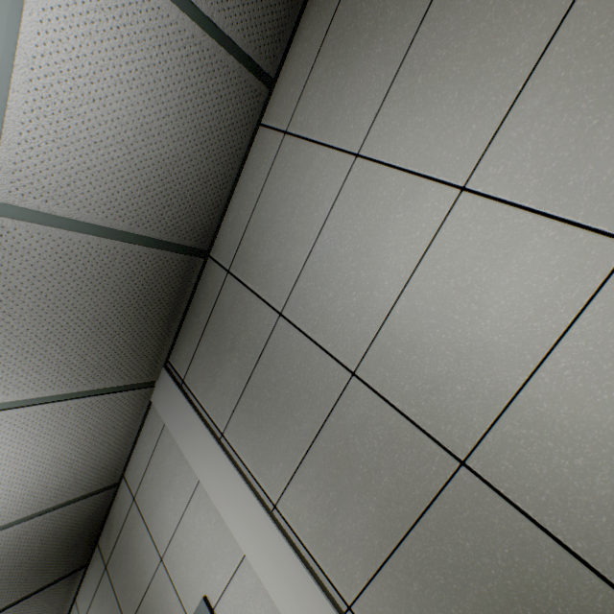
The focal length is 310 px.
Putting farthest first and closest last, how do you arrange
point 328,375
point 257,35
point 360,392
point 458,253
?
point 257,35 → point 328,375 → point 360,392 → point 458,253

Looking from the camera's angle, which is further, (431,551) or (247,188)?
(247,188)

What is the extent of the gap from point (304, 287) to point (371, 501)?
944 mm

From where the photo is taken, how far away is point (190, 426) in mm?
1904

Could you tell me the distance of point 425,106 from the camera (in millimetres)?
1179

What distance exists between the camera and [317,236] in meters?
1.45

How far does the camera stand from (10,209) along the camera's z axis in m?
1.19

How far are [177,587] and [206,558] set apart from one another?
423mm

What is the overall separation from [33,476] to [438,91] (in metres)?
2.92

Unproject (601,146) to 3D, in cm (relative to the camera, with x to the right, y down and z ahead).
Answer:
(84, -46, 88)

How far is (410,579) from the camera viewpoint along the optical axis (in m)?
1.12

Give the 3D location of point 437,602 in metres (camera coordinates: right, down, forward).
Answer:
(0.45, 1.02, 1.06)

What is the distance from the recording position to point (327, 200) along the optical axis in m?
1.42

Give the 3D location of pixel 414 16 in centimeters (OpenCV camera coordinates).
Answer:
(43, -115, 122)

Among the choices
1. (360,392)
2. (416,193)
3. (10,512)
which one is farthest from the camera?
(10,512)

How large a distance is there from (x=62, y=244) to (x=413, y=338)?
155 cm

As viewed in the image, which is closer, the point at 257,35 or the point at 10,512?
the point at 257,35

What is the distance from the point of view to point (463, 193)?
1082 millimetres

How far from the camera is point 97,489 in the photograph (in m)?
2.32

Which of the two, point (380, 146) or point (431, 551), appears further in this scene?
point (380, 146)

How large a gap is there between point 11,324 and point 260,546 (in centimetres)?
156

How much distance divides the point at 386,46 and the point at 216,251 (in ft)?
4.32

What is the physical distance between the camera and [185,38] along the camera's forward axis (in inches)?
50.6
